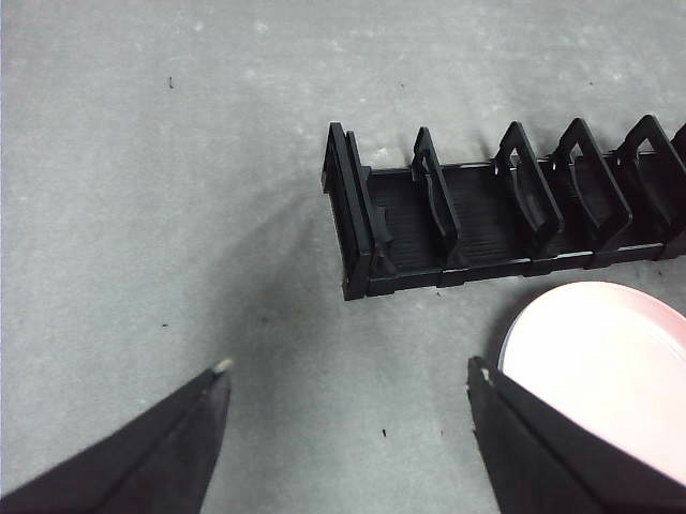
[request] Which half of the picture would contain the part of the pink plate near (595, 375), right or left, after a flip that keeps the top and bottom edges where they are?
[reply] left
[request] Stitching this image onto the left end of a panorama, would the dish rack near (505, 209) sit nearer the stitch line than the far edge?
[reply] yes
